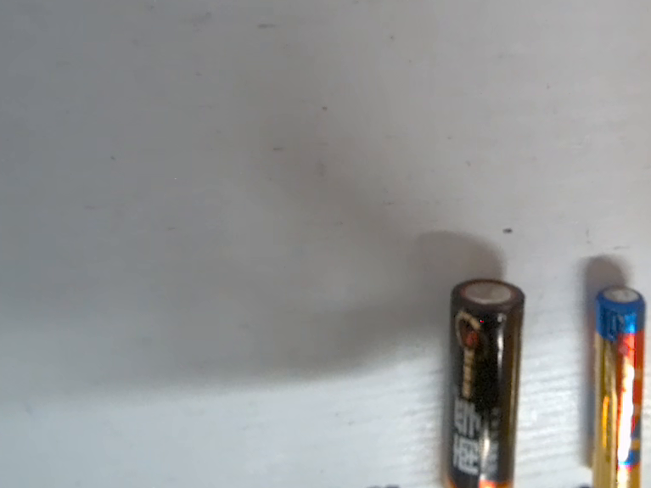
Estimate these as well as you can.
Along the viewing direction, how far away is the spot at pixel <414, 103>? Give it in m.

0.102 metres, roughly.

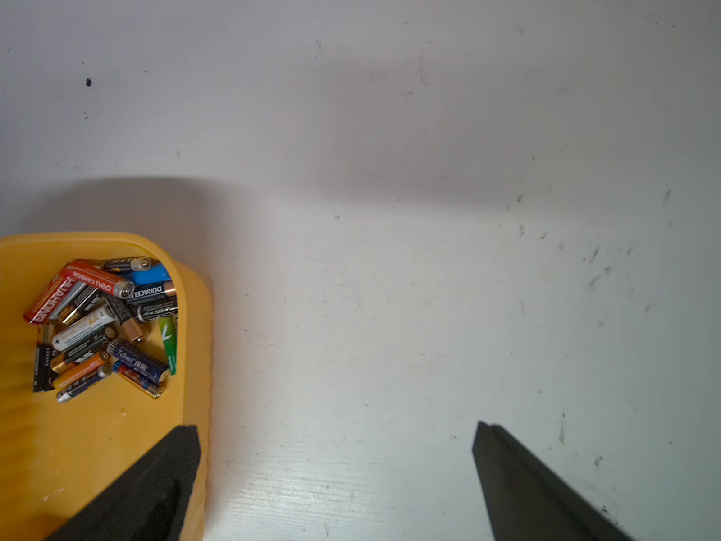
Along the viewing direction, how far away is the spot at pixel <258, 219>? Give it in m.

0.248 metres, roughly.

